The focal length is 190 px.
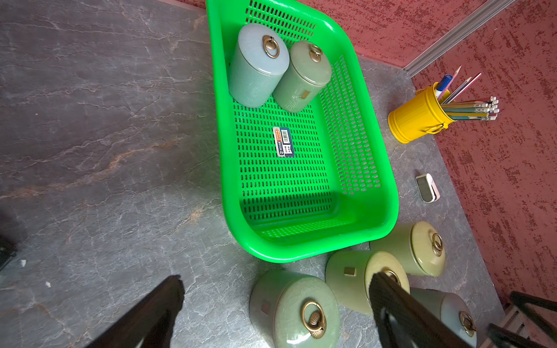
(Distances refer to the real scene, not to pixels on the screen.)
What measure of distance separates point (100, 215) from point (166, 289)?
206 mm

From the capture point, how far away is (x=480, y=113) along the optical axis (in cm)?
38.6

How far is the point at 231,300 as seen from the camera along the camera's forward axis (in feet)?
0.826

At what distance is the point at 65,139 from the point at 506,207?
3.102 feet

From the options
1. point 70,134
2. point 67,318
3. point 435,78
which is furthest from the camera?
point 435,78

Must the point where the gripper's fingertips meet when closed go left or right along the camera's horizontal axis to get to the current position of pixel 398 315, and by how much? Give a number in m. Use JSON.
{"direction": "right", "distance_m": 0.047}

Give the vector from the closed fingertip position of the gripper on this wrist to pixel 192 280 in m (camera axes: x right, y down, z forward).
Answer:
(-0.102, 0.074, 0.145)

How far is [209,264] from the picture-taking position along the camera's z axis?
25.3 centimetres

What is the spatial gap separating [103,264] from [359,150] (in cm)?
37.9

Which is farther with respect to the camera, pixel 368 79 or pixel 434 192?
pixel 368 79

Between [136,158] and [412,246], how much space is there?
416 millimetres

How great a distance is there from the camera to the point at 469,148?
0.598 metres

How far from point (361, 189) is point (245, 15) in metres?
0.335

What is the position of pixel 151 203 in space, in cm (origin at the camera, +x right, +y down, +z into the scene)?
(-15.6, 3.6, 24.5)

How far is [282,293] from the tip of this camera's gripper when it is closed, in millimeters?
127

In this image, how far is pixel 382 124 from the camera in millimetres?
517

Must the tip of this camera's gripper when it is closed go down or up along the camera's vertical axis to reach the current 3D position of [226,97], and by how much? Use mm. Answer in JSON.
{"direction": "up", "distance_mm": 130}

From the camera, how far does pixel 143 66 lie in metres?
0.290

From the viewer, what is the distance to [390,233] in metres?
0.345

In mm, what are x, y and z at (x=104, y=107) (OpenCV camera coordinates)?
(-223, -80, 253)

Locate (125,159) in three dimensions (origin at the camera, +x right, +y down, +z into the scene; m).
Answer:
(-0.190, -0.016, 0.246)

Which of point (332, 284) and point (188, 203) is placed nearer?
point (188, 203)

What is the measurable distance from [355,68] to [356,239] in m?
0.284

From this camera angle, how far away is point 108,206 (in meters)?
0.226

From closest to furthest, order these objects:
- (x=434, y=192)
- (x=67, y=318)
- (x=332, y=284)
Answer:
1. (x=67, y=318)
2. (x=332, y=284)
3. (x=434, y=192)

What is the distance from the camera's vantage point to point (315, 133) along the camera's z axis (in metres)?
0.397

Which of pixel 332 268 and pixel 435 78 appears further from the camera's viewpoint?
pixel 435 78
